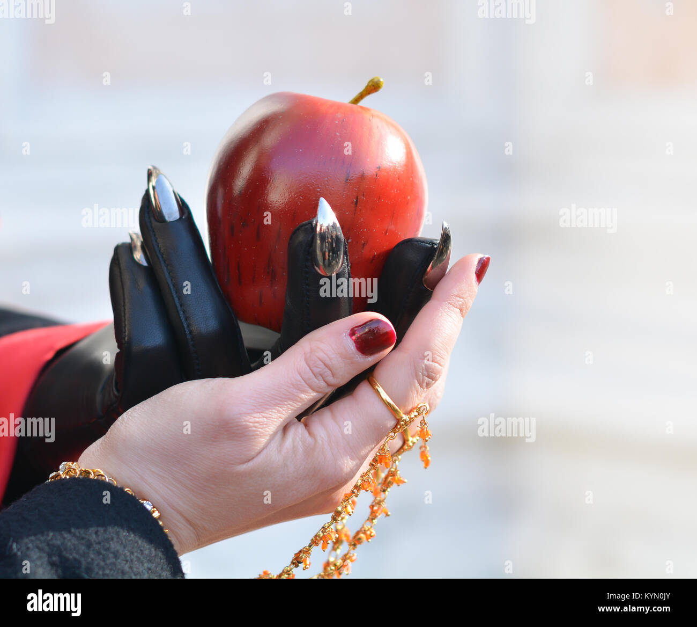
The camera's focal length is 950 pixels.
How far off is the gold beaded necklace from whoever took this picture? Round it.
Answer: 15 inches.
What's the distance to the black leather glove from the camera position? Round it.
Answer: 14 inches.
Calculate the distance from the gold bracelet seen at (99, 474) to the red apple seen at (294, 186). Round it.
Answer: 5 inches.
